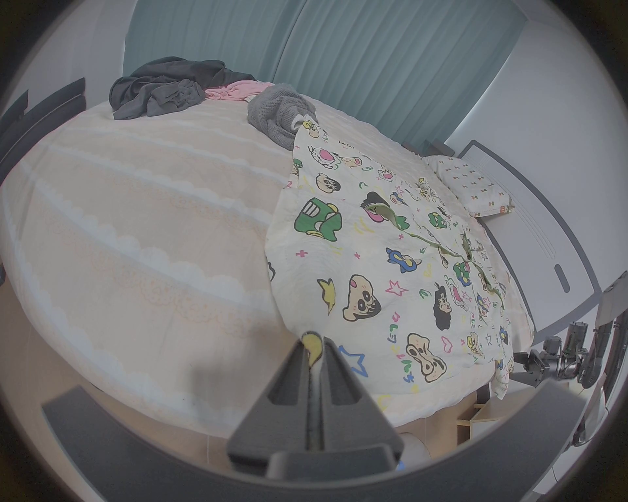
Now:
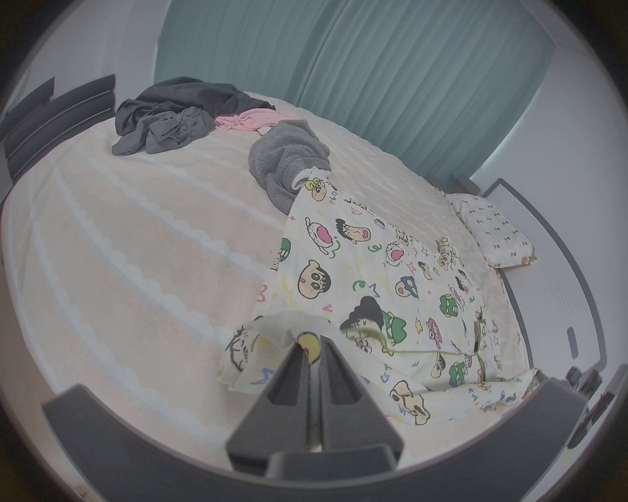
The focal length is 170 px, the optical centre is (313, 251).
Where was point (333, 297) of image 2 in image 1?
[342, 193]
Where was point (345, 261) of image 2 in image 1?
[346, 175]
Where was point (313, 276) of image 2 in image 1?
[325, 181]
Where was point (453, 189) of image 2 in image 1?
[429, 152]
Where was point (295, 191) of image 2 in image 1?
[294, 131]
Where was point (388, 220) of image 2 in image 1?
[373, 158]
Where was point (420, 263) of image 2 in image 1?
[406, 190]
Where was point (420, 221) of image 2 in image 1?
[400, 169]
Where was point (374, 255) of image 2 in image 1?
[368, 172]
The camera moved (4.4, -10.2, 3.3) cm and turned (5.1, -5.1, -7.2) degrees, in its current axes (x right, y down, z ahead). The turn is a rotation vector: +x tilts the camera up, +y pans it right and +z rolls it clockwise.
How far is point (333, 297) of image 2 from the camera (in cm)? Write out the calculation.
Same point in image 1: (342, 193)
Lens distortion: small
Without the rotation = (342, 193) rotated by (-5.1, 5.1, 7.2) degrees = (363, 213)
Shift in y = 213 − 297 = -84 px
Pixels from centre = 213 − 251 = -38 px
Depth = (focal length × move down − pixels from centre × move ahead) / shift = (170 × (-10.2) − (-38) × 3.3) / (-84) = (-1734 − (-125.4)) / (-84) = -1608.6 / (-84) = 19.1 cm
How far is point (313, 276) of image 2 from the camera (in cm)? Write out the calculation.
Same point in image 1: (325, 181)
Lens distortion: small
Without the rotation = (325, 181) rotated by (-5.1, 5.1, 7.2) degrees = (347, 200)
Shift in y = 200 − 276 = -76 px
Pixels from centre = 200 − 251 = -51 px
Depth = (focal length × move down − pixels from centre × move ahead) / shift = (170 × (-10.2) − (-51) × 3.3) / (-76) = (-1734 − (-168.3)) / (-76) = -1565.7 / (-76) = 20.6 cm
